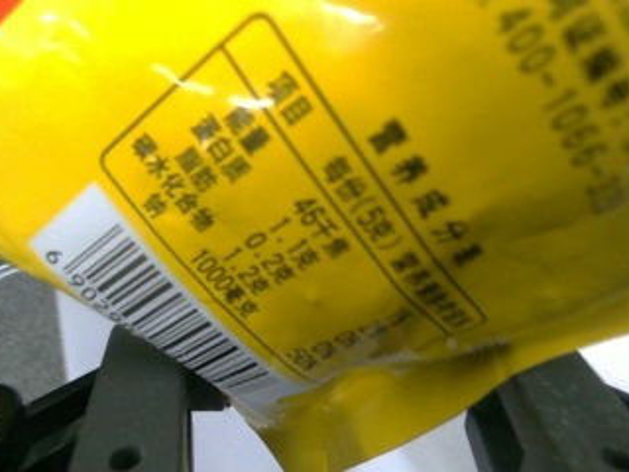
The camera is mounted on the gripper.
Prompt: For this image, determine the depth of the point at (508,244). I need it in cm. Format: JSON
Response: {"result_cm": 5.1}

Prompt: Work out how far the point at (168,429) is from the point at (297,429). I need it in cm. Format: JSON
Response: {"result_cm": 2.6}

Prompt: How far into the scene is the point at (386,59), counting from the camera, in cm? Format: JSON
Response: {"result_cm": 4.2}

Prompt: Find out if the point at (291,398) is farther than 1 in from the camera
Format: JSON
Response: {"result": true}

